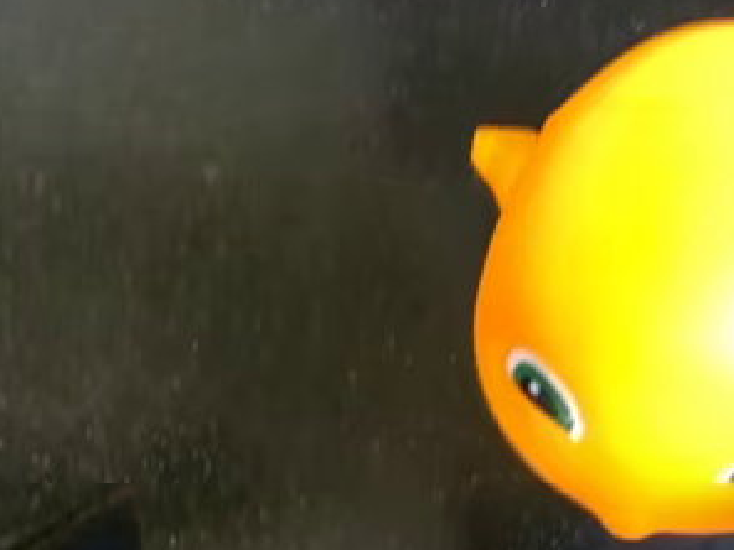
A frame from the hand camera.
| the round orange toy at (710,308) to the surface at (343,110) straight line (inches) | 7.4 |
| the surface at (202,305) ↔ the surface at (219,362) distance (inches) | 0.7 |
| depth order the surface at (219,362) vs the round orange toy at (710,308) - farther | surface at (219,362) |
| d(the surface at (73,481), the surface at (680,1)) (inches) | 9.2 |
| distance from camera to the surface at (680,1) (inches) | 9.2 |
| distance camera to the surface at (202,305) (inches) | 10.1 |
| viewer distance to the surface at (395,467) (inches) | 9.0 |
